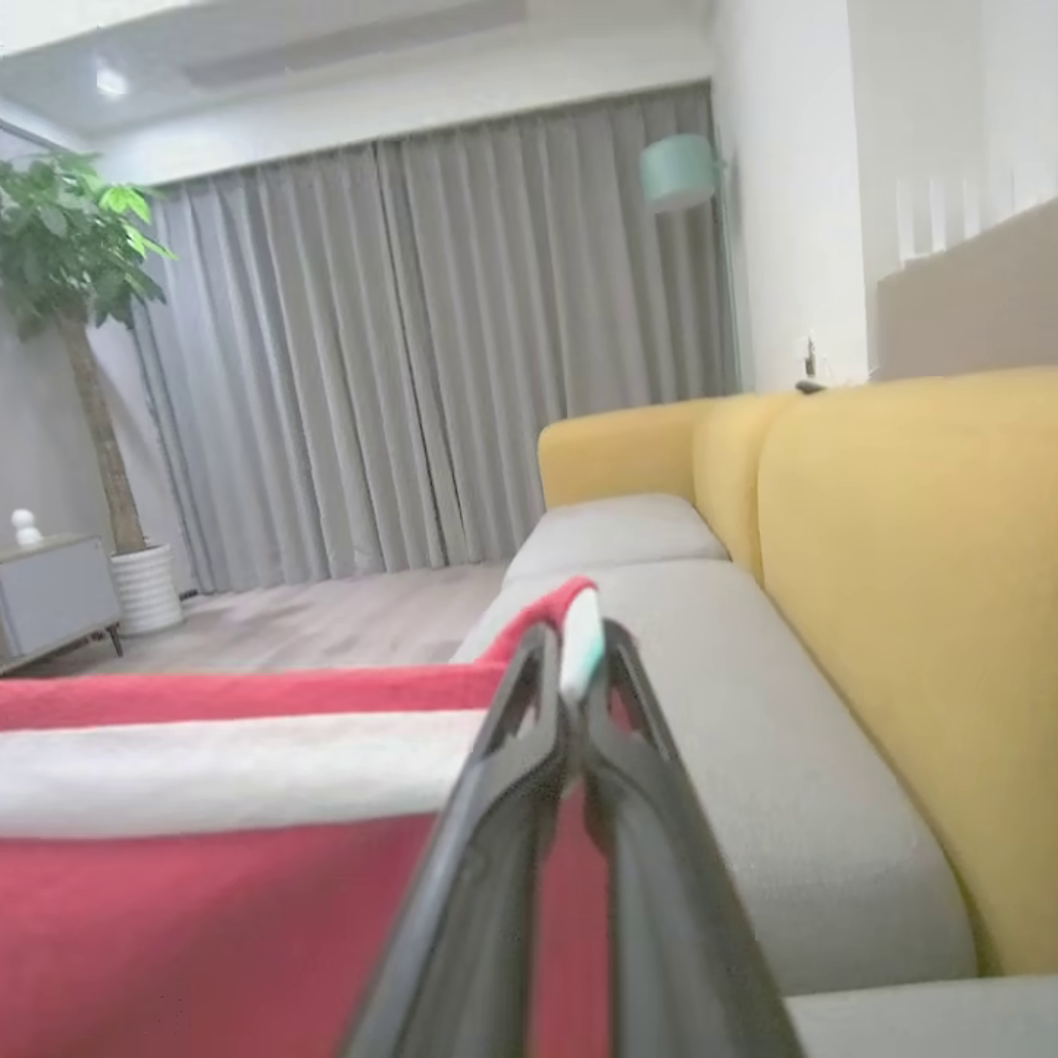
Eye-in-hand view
| the mint drum shade at (675, 163)_width | 0.9 feet. |
| the mint drum shade at (675, 163) distance from viewpoint | 9.1 feet. |
| the plant at (55, 244) distance to camera | 8.7 feet. |
